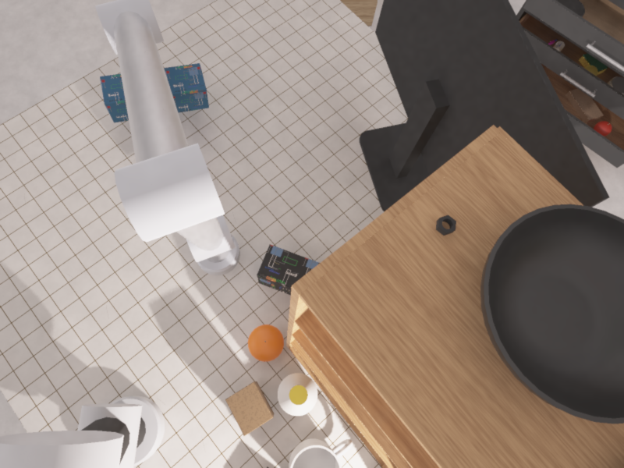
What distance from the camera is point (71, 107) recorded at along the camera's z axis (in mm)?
997

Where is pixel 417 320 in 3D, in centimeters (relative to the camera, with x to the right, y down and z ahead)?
(7.4, 6.1, 30.0)

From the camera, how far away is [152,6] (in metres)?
1.948

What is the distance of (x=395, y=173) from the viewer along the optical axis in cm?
97.8

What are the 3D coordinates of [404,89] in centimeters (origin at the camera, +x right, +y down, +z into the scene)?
(19.4, -30.3, 89.4)

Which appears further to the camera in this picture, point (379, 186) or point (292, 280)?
point (379, 186)

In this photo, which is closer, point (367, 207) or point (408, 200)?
point (408, 200)

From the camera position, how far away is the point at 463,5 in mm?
630

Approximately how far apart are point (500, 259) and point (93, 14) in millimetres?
2200

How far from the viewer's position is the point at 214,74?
1.052 metres

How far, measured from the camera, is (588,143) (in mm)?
1698

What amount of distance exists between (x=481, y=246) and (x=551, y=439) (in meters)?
0.135

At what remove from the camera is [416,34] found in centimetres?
78.9

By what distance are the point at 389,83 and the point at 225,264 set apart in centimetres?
61.2

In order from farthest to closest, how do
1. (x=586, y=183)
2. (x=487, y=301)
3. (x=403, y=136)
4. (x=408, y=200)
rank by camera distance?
(x=403, y=136)
(x=586, y=183)
(x=408, y=200)
(x=487, y=301)

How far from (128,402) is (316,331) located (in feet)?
1.702

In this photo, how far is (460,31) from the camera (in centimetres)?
65.3

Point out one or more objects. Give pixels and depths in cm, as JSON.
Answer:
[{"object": "nut", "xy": [449, 221], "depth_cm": 32.2}, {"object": "monitor", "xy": [468, 96], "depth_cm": 67.1}, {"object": "bowl", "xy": [561, 307], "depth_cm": 30.6}, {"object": "mug", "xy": [318, 454], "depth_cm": 79.2}]
